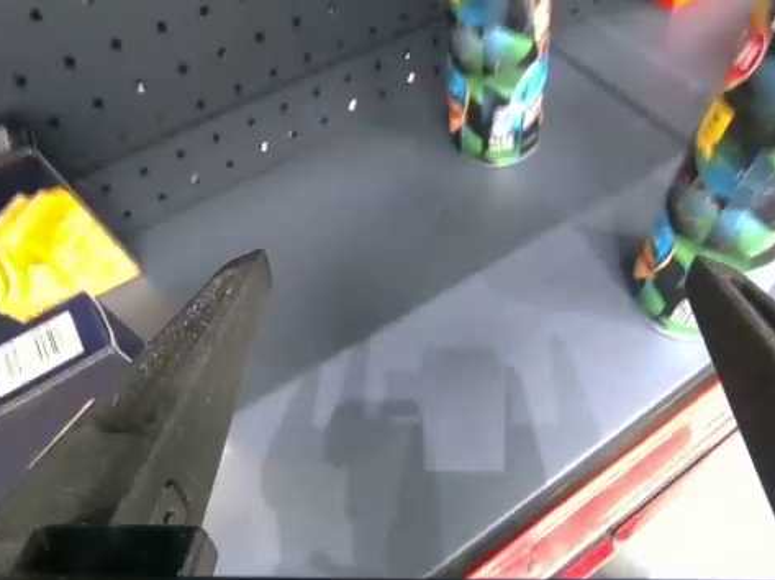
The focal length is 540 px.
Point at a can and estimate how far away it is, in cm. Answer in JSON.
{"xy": [498, 27], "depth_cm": 28.6}
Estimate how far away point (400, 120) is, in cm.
40.0
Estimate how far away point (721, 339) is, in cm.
10.9
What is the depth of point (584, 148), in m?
0.388
